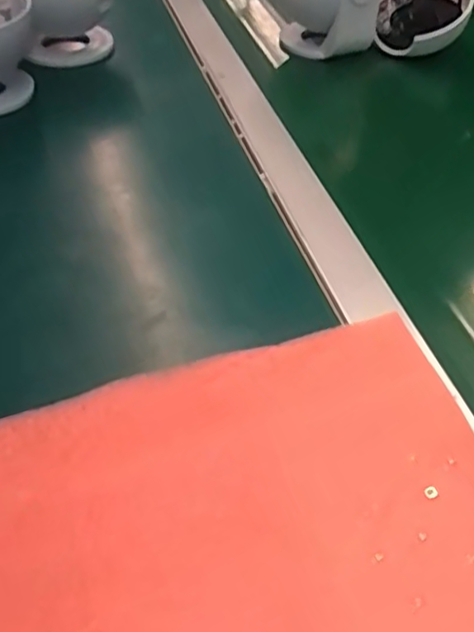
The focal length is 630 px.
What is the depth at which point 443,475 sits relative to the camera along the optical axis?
300mm

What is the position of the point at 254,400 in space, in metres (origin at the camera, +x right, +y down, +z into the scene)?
(0.010, 0.044, 0.330)

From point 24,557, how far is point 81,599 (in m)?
0.033

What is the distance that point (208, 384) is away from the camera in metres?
0.337

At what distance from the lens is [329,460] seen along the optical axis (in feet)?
1.007

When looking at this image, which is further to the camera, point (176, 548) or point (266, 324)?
point (266, 324)

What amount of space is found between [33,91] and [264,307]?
348 millimetres

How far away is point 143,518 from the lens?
11.41 inches

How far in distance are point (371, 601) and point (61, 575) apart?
132 mm

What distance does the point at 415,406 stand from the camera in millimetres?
326

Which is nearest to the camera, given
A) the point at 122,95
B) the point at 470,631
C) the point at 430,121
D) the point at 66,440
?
the point at 470,631

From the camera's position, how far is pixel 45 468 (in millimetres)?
308

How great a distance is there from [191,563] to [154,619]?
2.7cm

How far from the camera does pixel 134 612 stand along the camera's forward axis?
0.869ft

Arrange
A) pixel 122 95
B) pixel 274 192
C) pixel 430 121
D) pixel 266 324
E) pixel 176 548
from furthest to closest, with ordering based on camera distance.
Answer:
pixel 430 121 > pixel 122 95 > pixel 274 192 > pixel 266 324 > pixel 176 548

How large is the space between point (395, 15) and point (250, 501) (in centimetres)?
59.2

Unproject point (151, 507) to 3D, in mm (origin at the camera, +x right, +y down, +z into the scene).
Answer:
(-39, 88, 293)

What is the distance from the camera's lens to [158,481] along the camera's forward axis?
30.0 centimetres

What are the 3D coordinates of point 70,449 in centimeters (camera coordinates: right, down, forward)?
(-8.0, 6.4, 31.3)

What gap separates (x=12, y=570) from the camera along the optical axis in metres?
0.278

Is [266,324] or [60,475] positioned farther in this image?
[266,324]

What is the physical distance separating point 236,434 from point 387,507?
0.265 ft

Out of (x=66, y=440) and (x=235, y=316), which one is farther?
(x=235, y=316)
